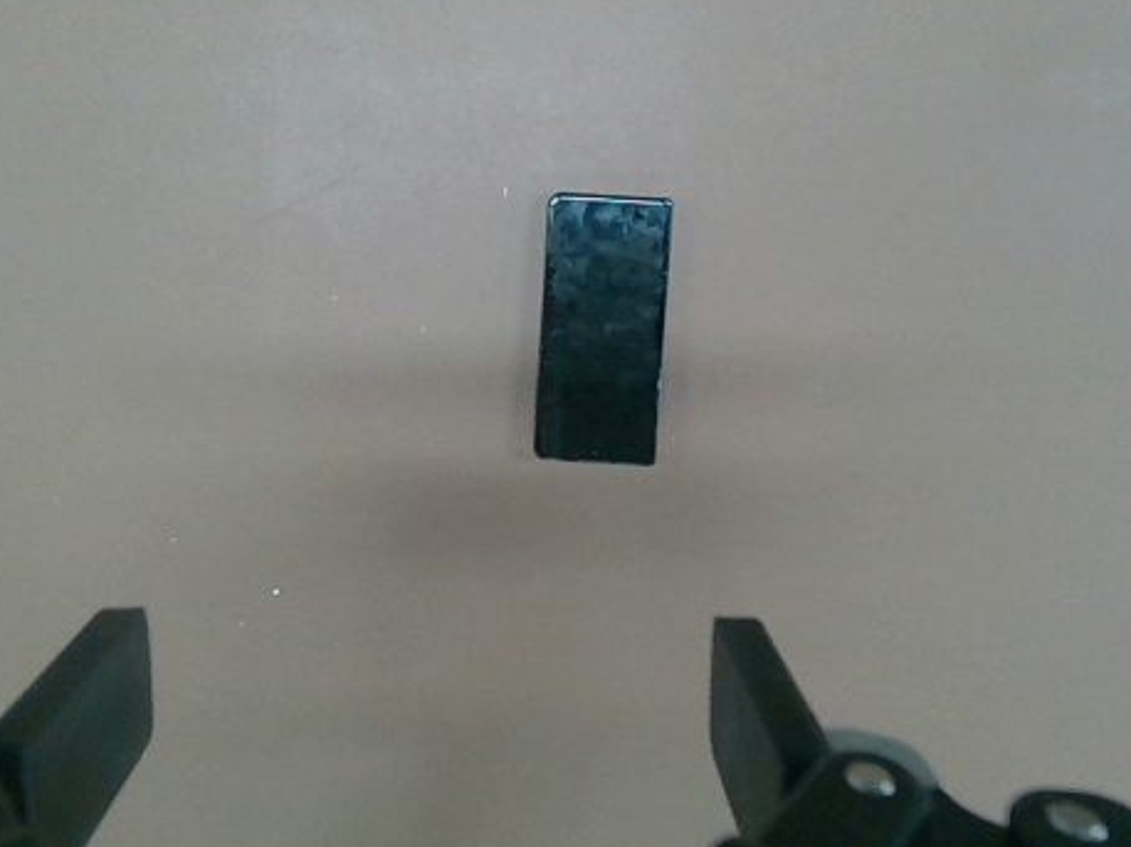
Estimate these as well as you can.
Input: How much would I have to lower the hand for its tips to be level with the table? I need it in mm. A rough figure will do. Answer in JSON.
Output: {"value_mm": 403}
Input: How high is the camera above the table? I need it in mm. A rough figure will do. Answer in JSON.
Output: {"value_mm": 561}
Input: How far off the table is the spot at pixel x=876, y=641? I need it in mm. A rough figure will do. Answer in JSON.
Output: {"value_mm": 0}
